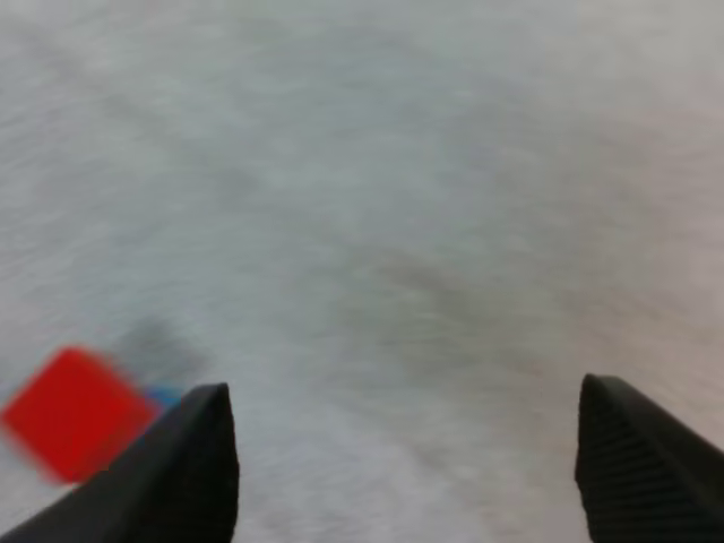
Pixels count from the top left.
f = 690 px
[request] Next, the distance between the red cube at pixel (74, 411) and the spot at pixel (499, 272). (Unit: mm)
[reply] 210
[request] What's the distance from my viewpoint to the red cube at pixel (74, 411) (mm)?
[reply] 267
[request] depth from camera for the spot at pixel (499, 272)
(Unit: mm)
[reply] 359
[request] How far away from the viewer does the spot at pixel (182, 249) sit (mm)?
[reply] 365
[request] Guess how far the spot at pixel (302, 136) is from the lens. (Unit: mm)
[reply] 377
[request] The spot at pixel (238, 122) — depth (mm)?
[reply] 379
